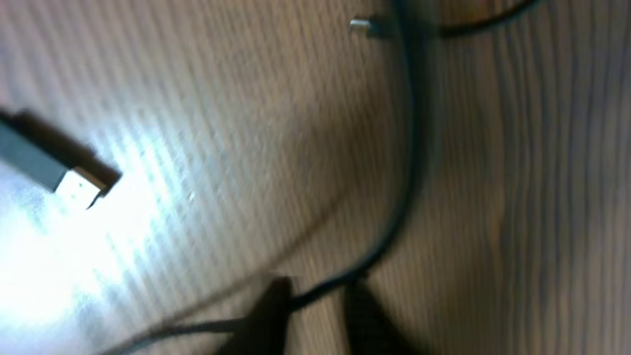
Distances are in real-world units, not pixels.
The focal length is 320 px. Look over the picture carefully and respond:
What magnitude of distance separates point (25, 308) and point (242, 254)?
9.1cm

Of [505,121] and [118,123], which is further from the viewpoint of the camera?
[505,121]

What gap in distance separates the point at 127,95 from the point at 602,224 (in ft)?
0.802

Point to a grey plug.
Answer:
(60, 177)

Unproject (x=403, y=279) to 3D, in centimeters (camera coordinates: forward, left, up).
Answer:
(16.2, -4.4, -5.2)

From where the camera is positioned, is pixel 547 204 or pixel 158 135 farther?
pixel 547 204

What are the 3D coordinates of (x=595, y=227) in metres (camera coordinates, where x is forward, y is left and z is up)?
(0.177, -0.155, -0.028)

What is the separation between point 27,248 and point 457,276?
19.6 centimetres

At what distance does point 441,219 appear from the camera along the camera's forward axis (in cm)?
15.7

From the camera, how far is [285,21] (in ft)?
0.403

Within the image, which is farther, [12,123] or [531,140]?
[531,140]

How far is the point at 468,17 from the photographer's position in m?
0.135

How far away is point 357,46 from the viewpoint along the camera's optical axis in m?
0.130

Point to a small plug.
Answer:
(364, 24)

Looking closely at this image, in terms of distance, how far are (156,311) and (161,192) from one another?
0.183ft

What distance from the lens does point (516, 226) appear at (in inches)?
6.55

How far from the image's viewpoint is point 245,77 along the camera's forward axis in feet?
0.410

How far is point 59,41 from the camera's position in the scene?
111mm

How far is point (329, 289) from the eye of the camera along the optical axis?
15.6cm
